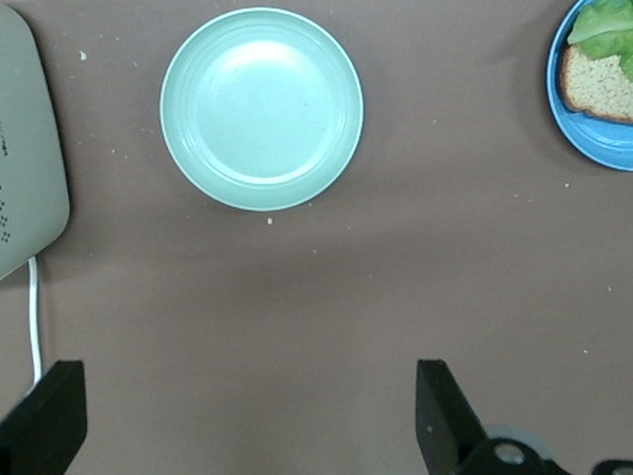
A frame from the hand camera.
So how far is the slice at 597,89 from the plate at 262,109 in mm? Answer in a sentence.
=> Measured point to point, the slice at 597,89 and the plate at 262,109 are 329 millimetres apart.
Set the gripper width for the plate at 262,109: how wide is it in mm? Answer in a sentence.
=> In reality, the plate at 262,109 is 197 millimetres wide.
